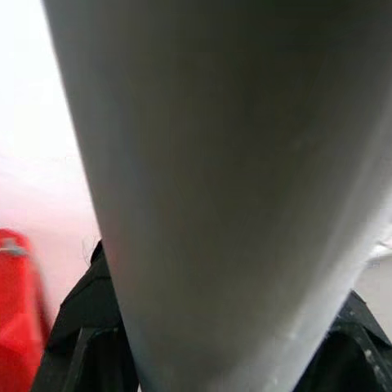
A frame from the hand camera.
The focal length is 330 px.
[request] depth from camera for the leg at pixel (235, 179)
a) 11.7 cm
b) 5.4 cm
[reply] b)
[request] depth from camera for point (239, 35)
a) 1.0 cm
b) 2.9 cm
c) 1.7 cm
d) 4.9 cm
[reply] d)
[request] depth from camera for point (288, 319)
a) 6.9 cm
b) 51.8 cm
c) 13.5 cm
d) 26.4 cm
[reply] a)
[request] depth from camera for point (346, 241)
a) 3.1 cm
b) 24.9 cm
c) 6.2 cm
d) 12.5 cm
[reply] c)
[request] depth from camera for point (293, 321)
a) 11.1 cm
b) 7.0 cm
c) 4.4 cm
[reply] b)
[request] depth from camera for point (167, 295)
a) 28.4 cm
b) 6.5 cm
c) 3.1 cm
d) 13.6 cm
[reply] b)
